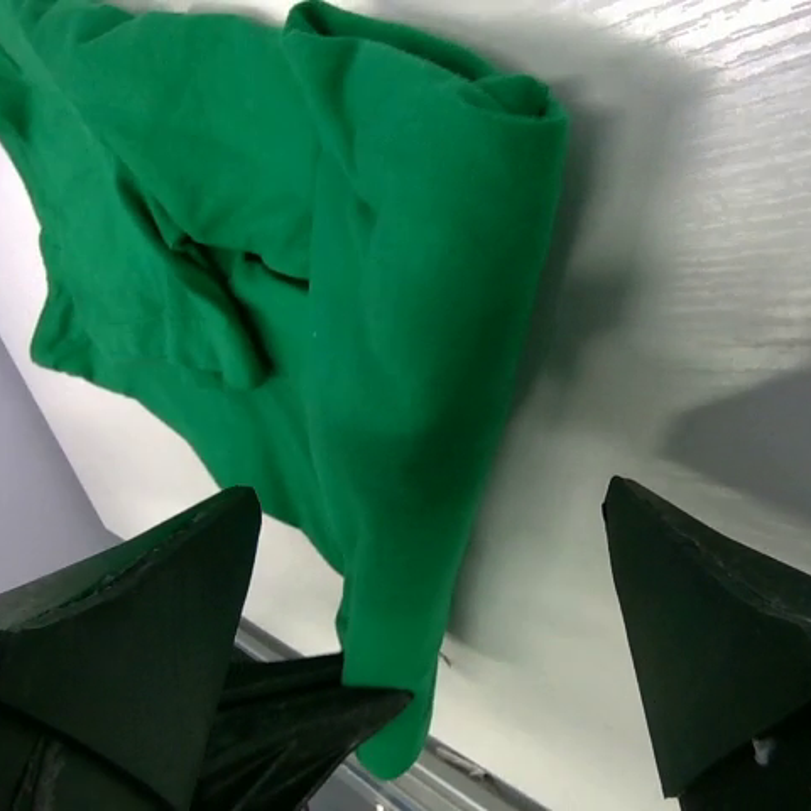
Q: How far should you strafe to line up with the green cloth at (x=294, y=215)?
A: It's 3.8 centimeters left.
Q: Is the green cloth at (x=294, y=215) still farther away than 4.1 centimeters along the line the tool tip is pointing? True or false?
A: true
